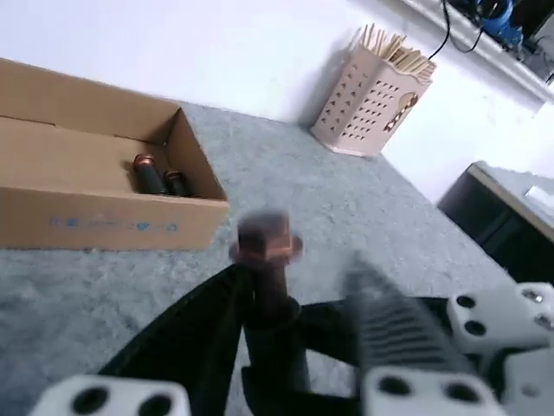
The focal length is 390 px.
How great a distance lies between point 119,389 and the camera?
71mm

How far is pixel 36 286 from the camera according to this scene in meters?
0.228

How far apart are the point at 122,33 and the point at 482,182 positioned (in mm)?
1103

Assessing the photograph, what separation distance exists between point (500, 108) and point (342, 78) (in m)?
0.632

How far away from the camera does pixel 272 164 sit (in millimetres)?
508

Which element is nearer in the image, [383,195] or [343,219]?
[343,219]

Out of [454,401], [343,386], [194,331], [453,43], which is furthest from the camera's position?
[453,43]

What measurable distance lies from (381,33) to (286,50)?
7.34 inches

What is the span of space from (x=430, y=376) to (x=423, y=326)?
1.3 cm

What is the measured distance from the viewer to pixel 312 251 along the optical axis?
39.2 centimetres

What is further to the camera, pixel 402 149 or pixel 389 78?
pixel 402 149

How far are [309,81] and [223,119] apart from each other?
181 mm

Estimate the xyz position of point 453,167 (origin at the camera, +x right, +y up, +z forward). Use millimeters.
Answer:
(504, 114, 1127)

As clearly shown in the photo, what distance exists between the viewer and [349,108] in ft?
2.055

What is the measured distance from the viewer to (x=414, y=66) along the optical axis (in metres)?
0.668

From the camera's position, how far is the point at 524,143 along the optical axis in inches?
48.93

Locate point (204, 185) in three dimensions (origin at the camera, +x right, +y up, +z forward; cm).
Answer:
(-6.0, 1.7, 31.9)

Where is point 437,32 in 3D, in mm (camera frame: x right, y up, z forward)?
(299, 327, 734)

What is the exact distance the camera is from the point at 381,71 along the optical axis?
0.608 metres

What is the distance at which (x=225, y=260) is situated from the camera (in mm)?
322

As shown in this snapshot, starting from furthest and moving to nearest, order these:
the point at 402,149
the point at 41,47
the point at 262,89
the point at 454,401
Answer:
the point at 402,149, the point at 262,89, the point at 41,47, the point at 454,401

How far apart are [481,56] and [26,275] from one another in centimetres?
92.4

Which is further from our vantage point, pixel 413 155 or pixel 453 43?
pixel 413 155
